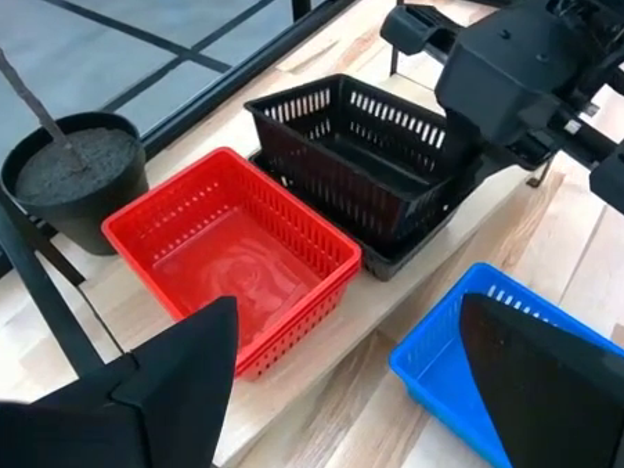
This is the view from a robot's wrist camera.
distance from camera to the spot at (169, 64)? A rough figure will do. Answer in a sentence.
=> From the viewpoint of this photo, the spot at (169, 64) is 214 cm away.
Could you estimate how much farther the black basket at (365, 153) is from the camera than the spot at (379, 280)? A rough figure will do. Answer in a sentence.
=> The difference in camera distance, the black basket at (365, 153) minus the spot at (379, 280), is 6 cm.
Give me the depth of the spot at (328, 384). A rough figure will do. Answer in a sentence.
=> Along the camera's viewing axis, the spot at (328, 384) is 36 cm out.
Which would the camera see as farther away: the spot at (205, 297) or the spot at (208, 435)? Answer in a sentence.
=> Ranking the spot at (205, 297) and the spot at (208, 435) by depth, the farther comes out as the spot at (205, 297).
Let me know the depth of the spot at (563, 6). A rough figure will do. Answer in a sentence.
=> Seen from the camera, the spot at (563, 6) lies at a depth of 22 cm.
